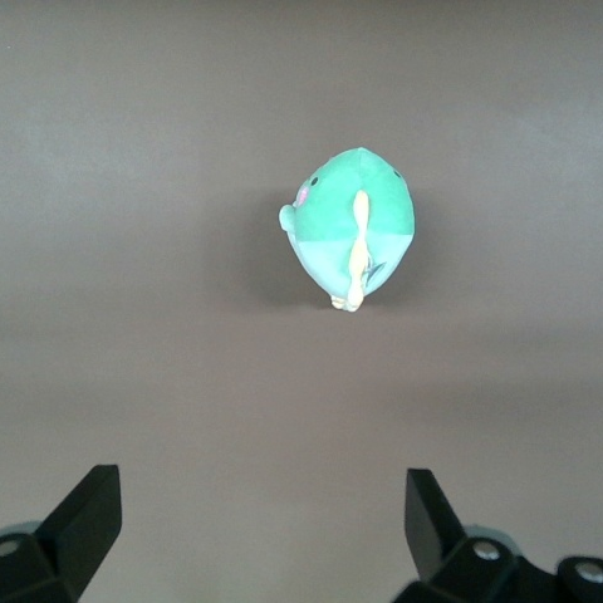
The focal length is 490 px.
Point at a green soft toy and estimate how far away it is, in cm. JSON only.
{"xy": [348, 222], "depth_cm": 38.5}
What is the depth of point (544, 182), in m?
0.550
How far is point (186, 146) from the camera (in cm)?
55.2
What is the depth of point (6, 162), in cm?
56.0
